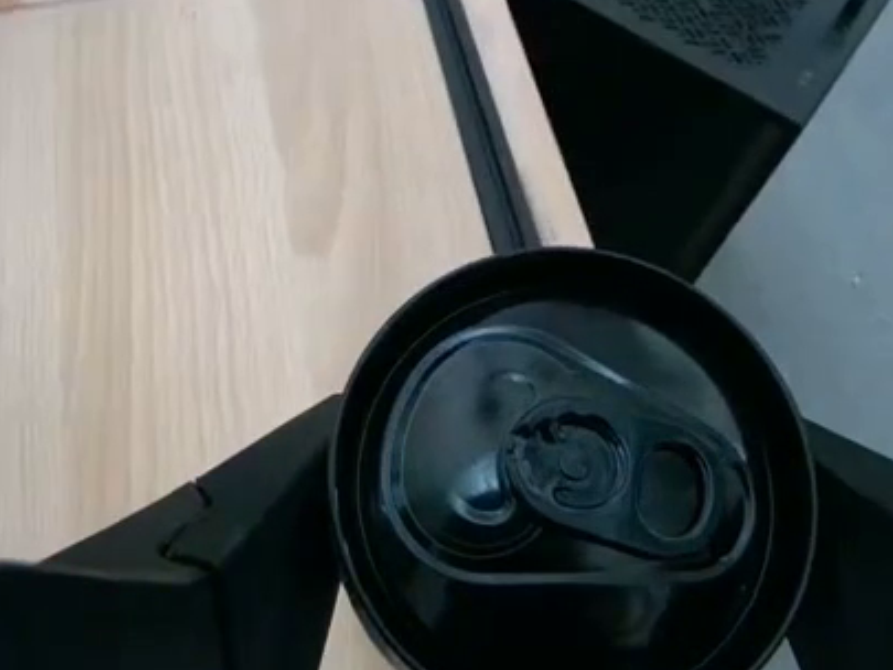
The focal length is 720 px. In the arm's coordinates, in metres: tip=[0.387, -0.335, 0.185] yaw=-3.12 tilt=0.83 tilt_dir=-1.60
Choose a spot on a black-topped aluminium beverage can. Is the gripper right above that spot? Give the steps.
Black-topped aluminium beverage can: at (572, 455)
Spot straight below the gripper: (549, 426)
Offset right in the image ≈ -0.003 m
Offset up in the image ≈ -0.013 m
Image right, in the arm's axes = (cos(yaw), sin(yaw)) = (cos(-3.12), sin(-3.12)) = (-1.000, -0.022)
Image up, in the arm's axes = (-sin(yaw), cos(yaw)) = (0.022, -1.000)
Move = offset right · image right + offset up · image up = -0.003 · (-1.000, -0.022) + (-0.013) · (0.022, -1.000) = (0.003, 0.013) m
Goal = tip + move = (0.387, -0.335) + (0.003, 0.013) = (0.390, -0.322) m
Length of the move = √(0.003² + 0.013²) = 0.013 m
Lined up (within 0.02 m)? 0.013 < 0.02, so yes
